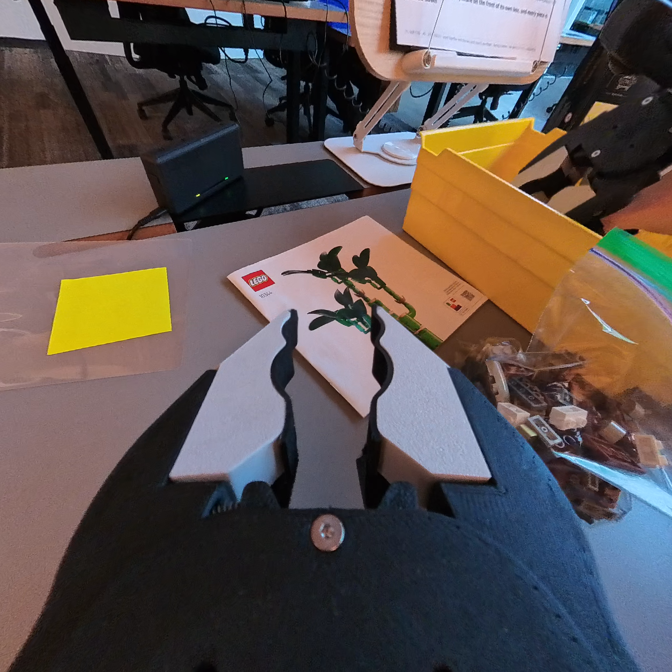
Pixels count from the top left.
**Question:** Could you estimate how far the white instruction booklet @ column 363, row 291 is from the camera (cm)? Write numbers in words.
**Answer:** Twenty-eight centimetres.

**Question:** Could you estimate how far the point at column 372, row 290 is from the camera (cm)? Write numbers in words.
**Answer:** Twenty-eight centimetres.

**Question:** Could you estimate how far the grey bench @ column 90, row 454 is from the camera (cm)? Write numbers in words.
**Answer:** Seventeen centimetres.

